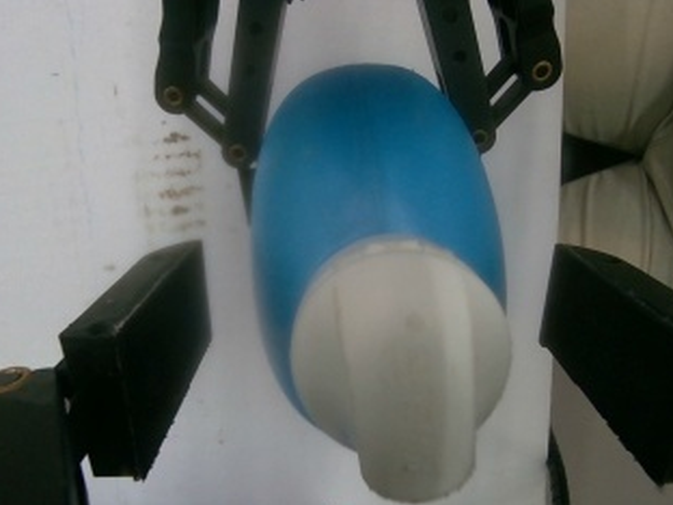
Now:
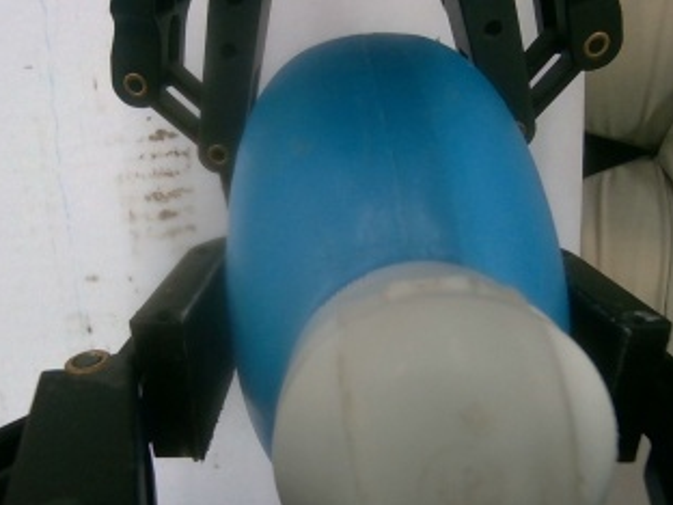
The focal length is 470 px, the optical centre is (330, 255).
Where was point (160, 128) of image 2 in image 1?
[174, 131]
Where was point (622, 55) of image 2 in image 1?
[607, 65]
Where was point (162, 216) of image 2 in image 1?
[175, 212]
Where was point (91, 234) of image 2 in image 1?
[110, 227]
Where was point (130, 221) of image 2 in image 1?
[145, 216]
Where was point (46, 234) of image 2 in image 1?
[69, 226]
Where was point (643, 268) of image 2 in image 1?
hidden
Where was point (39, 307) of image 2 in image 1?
[62, 293]
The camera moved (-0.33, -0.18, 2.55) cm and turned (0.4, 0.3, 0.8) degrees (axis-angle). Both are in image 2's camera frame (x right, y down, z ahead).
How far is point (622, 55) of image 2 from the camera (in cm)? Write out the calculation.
In image 1: (607, 65)
Lens distortion: small
With the camera's turn undone = (607, 65) rotated by (-0.4, -0.3, -0.8) degrees = (600, 66)
Shift in x = 600 - 622 = -22 px
Pixels from centre = 600 - 330 = 270 px
Depth = (focal length * move right - pixels from centre * move ahead) / shift = (470 * (-0.33) - 270 * 2.55) / (-22) = (-155.1 - 688.5) / (-22) = -843.6 / (-22) = 38.3 cm
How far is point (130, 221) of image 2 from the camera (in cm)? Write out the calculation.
In image 1: (145, 216)
Lens distortion: small
With the camera's turn undone = (145, 216) rotated by (-0.4, -0.3, -0.8) degrees = (142, 222)
Shift in x = 142 - 130 = 12 px
Pixels from centre = 142 - 330 = -188 px
Depth = (focal length * move right - pixels from centre * move ahead) / shift = (470 * (-0.33) - (-188) * 2.55) / 12 = (-155.1 - (-479.4)) / 12 = 324.3 / 12 = 27.0 cm
